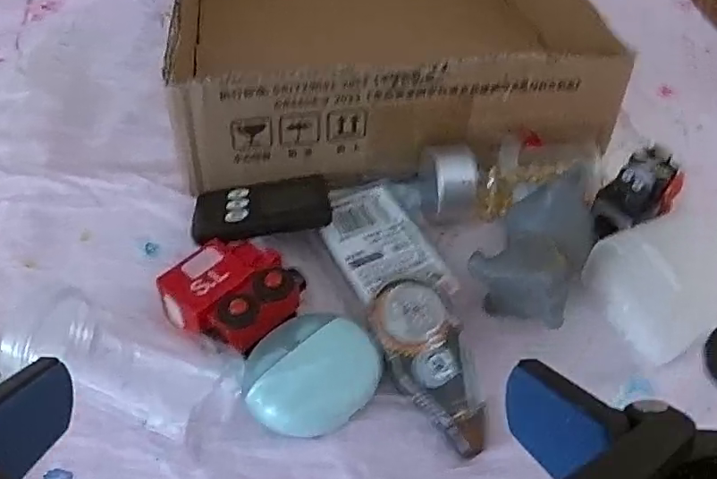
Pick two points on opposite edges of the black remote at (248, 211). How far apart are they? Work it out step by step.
True size: about 6.8 cm
Opposite edges: (193, 219), (329, 200)
Size in pixels = sqrt((329 - 193)^2 + (219 - 200)^2) = 137 px
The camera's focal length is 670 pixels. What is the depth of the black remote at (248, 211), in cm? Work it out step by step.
Distance from the camera = focal length * true size / size in pixels = 670 * 6.8 / 137 = 33.3 cm
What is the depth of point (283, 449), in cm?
26.0
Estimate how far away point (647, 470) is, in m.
0.073
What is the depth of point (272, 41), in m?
0.447
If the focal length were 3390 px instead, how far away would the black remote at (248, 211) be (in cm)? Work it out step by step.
Distance from the camera = focal length * true size / size in pixels = 3390 * 6.8 / 137 = 168.3 cm
